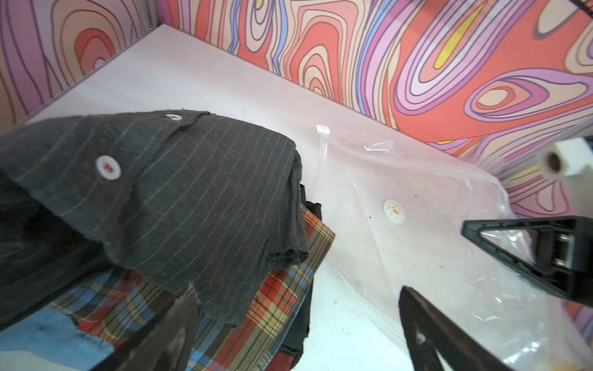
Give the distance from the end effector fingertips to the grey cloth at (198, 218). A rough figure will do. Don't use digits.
Nine centimetres.
